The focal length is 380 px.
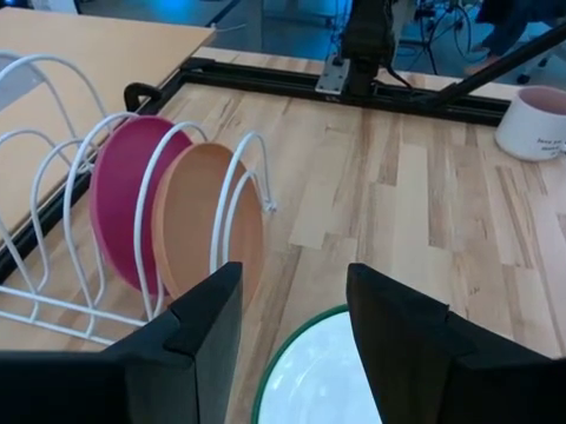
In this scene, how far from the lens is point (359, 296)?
9.6 cm

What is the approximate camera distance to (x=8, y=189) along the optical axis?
56.3 cm

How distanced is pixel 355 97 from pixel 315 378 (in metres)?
0.55

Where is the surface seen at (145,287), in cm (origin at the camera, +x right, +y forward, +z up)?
(-12.9, 35.0, -7.1)

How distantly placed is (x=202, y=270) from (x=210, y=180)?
0.09 metres

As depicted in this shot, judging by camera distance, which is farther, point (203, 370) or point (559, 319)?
point (559, 319)

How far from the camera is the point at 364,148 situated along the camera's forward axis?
0.66 metres

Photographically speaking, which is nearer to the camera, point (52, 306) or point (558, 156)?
point (52, 306)

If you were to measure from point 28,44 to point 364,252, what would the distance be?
1032mm

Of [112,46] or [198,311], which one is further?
[112,46]

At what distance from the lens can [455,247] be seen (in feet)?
1.67

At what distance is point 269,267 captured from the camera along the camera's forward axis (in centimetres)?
47.5

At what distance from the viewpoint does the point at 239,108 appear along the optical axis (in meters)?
0.74

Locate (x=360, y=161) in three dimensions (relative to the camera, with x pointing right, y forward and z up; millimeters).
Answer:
(125, 634, 82)

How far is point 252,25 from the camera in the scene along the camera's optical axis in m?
2.54

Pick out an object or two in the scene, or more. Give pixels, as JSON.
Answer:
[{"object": "pink plate", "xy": [130, 200]}, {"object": "brown plate", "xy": [209, 219]}]

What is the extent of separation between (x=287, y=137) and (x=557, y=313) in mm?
455

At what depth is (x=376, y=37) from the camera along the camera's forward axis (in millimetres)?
658
